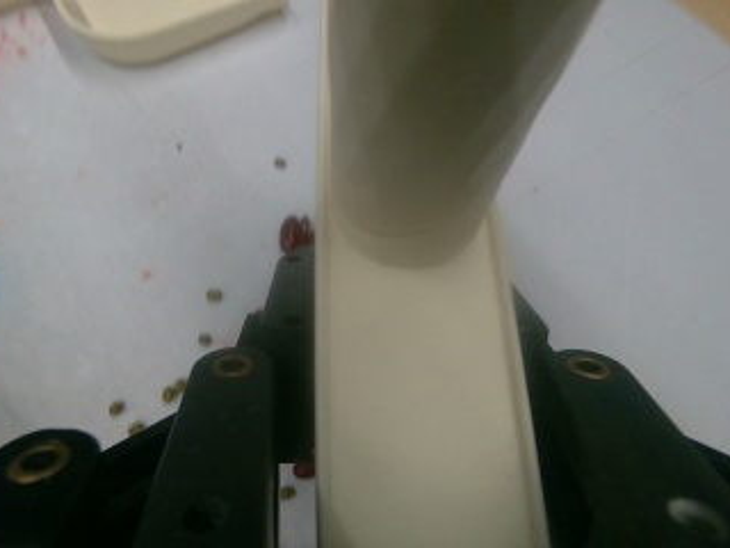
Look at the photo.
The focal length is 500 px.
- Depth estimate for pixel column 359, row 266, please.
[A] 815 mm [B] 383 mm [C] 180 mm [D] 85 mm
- D
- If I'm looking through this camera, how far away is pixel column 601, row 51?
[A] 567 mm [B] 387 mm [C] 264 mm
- C
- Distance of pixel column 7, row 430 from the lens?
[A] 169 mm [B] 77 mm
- A
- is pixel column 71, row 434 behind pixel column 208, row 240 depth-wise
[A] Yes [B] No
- B
